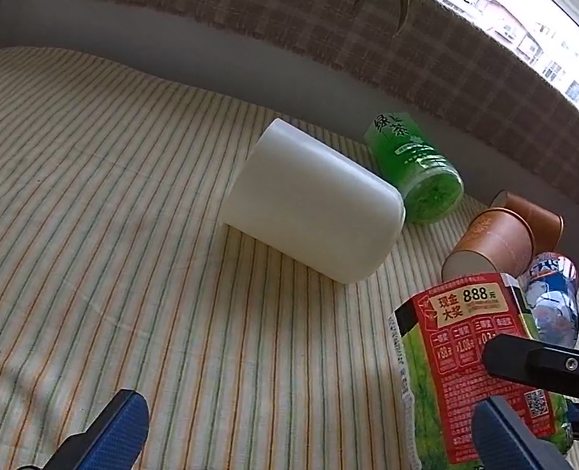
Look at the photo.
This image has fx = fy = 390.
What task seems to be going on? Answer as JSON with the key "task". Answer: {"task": "possibly picking up or sorting objects on a surface"}
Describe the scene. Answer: A robot's or hand-held gripper's dark fingers reach in at the edges over a pale surface with thin dark lines. A white rounded block lies near the middle, with a green can-like object behind it. On the right are brown cylinders, a blue and white item, and a red and green box.
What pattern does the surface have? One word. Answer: Striped
Work out how far the tabletop @ (49, 264) is from the camera's viewpoint. A rough figure will do. Answer: about 18 centimetres
